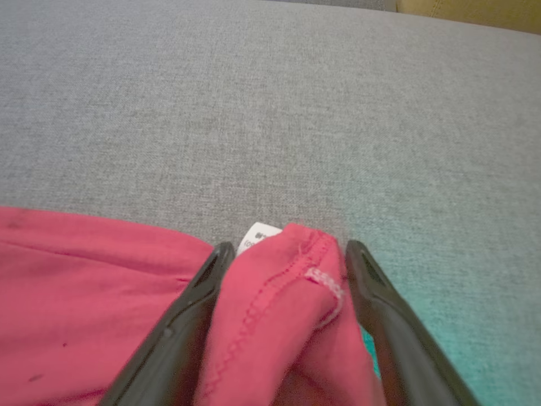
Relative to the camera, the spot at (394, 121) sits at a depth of 14 centimetres.
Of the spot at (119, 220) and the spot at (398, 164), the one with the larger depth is the spot at (398, 164).
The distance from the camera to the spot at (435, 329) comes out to 9 centimetres.
